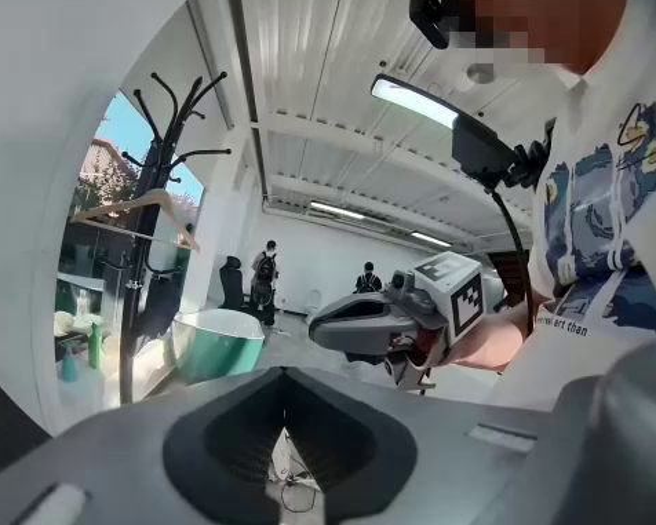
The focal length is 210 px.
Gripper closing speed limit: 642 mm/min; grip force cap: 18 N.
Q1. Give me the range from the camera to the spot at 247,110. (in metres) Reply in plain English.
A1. Looks like 1.87 metres.

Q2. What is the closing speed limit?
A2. 642 mm/min

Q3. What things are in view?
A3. Coat stand, wooden hanger, green tub, bottles, handheld gripper with marker cube, people, ceiling lights.

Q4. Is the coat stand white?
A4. No, it's black.

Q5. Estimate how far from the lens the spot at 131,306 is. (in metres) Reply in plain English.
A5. About 0.45 metres from the camera.

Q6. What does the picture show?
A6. A wide-angle gripper view of a white room with a black coat stand holding a wooden hanger, a green and white tub, a person holding another gripper device, and people in the background.

